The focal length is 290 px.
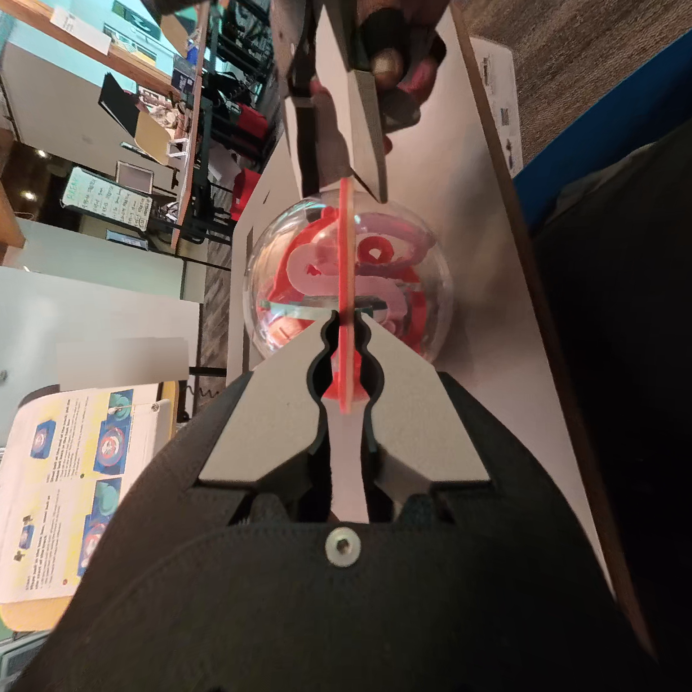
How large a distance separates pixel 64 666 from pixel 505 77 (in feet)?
3.427

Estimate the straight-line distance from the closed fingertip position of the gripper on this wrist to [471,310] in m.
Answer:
0.129

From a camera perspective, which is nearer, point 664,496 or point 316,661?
point 316,661

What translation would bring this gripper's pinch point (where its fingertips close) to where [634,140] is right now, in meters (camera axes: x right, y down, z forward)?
(0.582, -0.400, 0.434)

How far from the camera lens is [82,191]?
4.532 ft

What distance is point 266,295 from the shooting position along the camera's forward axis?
176 mm

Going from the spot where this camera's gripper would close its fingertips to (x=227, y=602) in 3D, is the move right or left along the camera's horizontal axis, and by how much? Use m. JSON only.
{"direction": "left", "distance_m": 0.018}

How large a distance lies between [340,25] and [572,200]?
0.663 m

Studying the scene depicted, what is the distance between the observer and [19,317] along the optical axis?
3.557 m

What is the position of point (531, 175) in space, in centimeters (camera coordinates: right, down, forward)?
(41.1, -37.8, 64.5)

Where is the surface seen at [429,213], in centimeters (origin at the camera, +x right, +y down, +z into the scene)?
(8.0, -12.6, 27.8)

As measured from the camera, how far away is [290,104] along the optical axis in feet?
0.723

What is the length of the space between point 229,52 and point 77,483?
438.6 cm

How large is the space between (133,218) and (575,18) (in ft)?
6.193

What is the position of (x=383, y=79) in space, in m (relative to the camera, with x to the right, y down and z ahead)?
(0.022, -0.154, 0.168)

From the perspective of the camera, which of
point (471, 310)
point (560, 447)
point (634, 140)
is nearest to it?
point (560, 447)

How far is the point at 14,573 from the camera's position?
1.307 ft

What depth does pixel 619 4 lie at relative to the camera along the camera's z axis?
0.738 m

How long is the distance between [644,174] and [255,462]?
0.272 metres

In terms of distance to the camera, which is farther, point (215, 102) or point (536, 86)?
point (215, 102)

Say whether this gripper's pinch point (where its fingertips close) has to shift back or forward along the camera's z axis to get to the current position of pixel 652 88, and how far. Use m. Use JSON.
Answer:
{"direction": "forward", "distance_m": 0.359}

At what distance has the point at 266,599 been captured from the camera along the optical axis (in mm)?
43

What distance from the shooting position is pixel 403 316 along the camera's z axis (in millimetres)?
169

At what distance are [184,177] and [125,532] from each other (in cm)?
280.3

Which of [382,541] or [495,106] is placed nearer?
[382,541]

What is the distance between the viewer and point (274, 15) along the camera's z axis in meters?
0.199

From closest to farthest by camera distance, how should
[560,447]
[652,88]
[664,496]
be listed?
[664,496] → [560,447] → [652,88]
